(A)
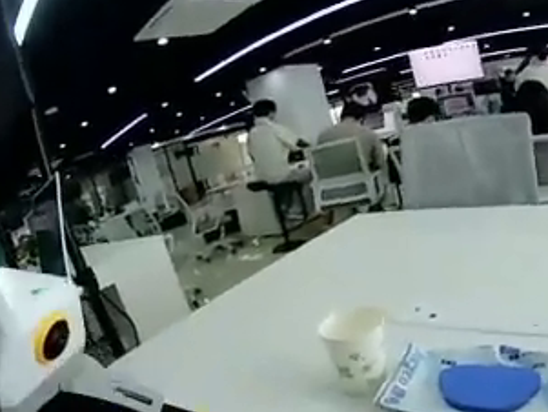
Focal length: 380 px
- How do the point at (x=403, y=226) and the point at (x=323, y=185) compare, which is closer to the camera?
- the point at (x=403, y=226)
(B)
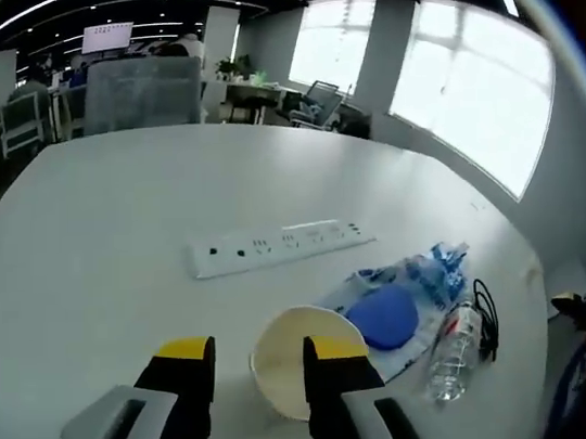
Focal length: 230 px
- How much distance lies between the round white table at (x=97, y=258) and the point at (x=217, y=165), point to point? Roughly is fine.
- 1ft
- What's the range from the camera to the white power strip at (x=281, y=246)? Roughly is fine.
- 1ft
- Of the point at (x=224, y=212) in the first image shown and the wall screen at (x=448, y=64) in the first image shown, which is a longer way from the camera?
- the point at (x=224, y=212) in the first image shown
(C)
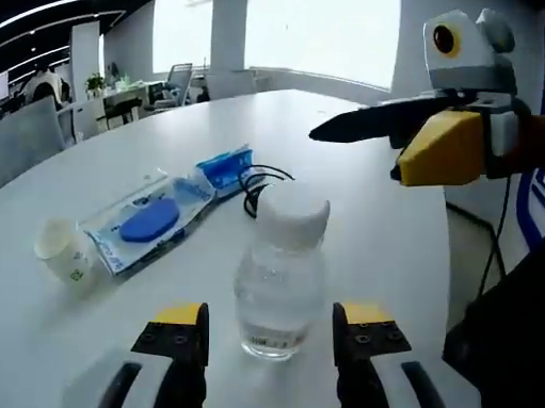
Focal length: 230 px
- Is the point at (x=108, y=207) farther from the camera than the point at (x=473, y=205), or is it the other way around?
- the point at (x=473, y=205)
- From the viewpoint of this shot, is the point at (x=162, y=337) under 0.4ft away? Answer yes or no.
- yes
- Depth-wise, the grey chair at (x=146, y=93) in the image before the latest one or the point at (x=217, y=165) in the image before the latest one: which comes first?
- the point at (x=217, y=165) in the image before the latest one
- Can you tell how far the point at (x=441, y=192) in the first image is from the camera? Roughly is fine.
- 4ft
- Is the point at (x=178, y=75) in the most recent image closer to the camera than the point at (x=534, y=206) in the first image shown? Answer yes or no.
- no
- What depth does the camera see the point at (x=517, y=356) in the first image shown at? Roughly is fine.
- 1ft
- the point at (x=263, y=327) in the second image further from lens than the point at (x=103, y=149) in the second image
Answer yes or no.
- no
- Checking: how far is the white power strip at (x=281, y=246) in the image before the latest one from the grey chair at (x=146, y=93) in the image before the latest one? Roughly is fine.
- 3ft
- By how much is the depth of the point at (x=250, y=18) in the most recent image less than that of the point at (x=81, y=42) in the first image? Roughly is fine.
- 5ft
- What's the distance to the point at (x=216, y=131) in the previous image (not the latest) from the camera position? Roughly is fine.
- 2ft
